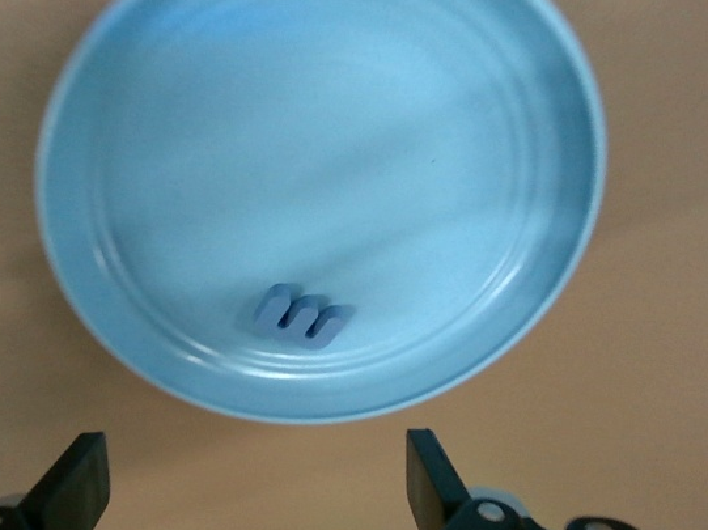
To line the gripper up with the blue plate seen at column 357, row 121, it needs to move 3.5 cm to the right.
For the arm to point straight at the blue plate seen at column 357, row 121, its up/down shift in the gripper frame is 10.4 cm up.
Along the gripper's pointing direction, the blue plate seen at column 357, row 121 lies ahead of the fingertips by 3.0 cm.
